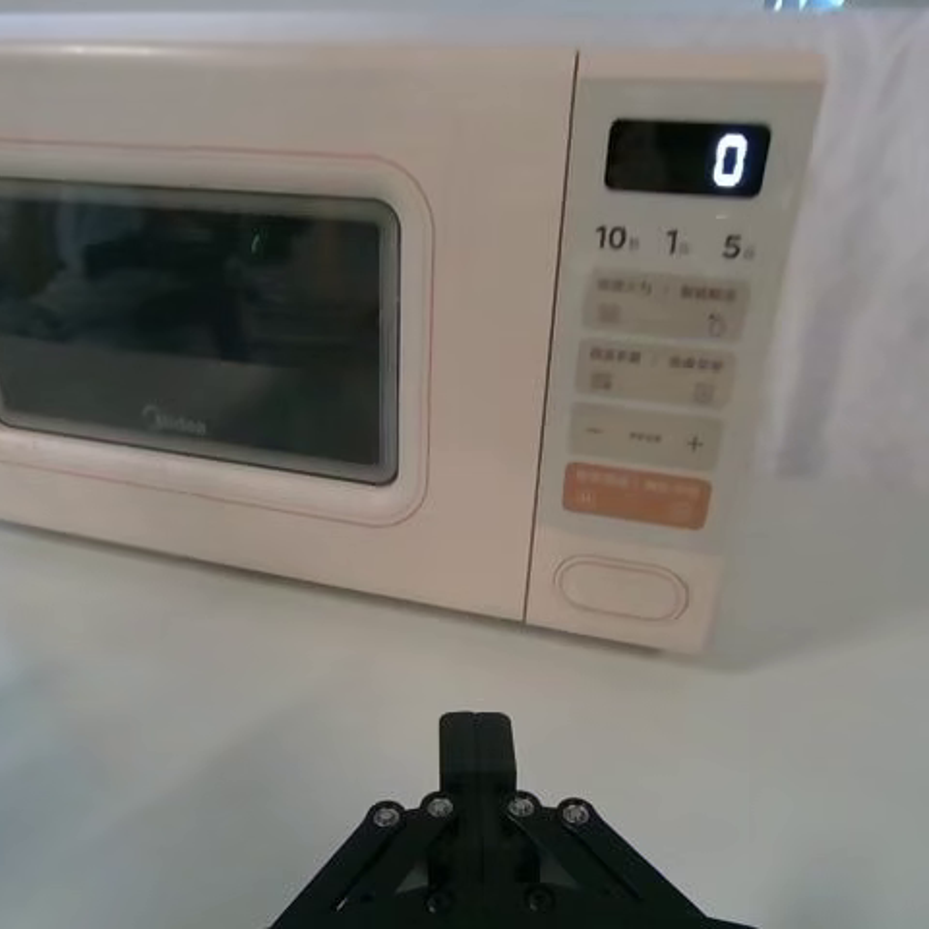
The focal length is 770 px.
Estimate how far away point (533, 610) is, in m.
0.345
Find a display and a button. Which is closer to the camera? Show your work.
Display: pixel (701, 159), depth ≈ 25.1 cm
Button: pixel (641, 591), depth ≈ 32.5 cm
Compare the depths: 25.1 < 32.5
Closer: display
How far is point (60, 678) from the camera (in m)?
0.328
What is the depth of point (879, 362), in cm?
55.2
